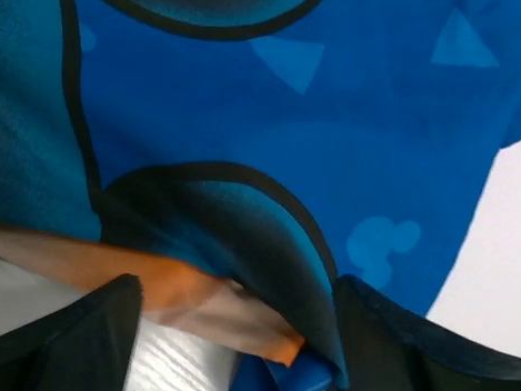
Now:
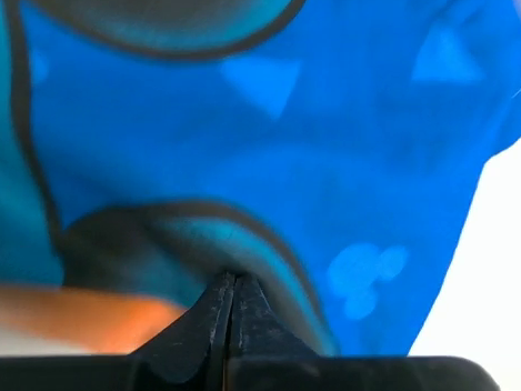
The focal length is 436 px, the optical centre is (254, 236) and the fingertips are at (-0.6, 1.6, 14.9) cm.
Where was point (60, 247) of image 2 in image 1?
[98, 203]
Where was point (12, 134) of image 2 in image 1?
[62, 99]
